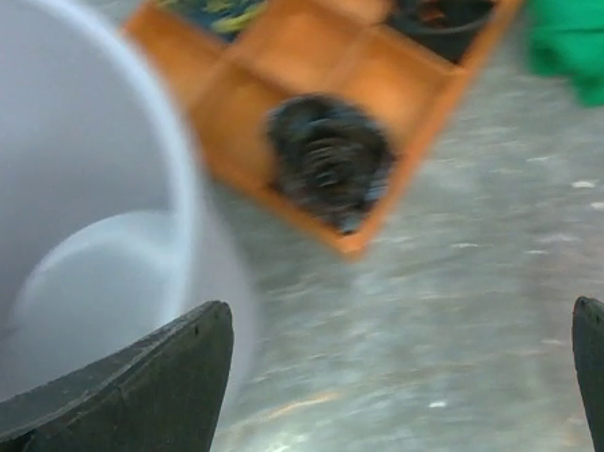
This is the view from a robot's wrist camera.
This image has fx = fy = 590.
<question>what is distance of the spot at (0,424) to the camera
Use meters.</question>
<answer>Around 0.084 m.</answer>
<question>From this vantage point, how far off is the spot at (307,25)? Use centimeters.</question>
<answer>Around 54.4 cm.</answer>
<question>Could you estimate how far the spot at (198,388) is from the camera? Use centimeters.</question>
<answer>Around 12.9 cm.</answer>
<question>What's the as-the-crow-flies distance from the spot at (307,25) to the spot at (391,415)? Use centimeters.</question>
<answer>Around 34.9 cm.</answer>
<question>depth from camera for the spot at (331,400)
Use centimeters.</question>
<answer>Around 45.9 cm.</answer>
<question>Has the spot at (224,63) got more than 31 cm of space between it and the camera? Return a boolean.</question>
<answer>True</answer>
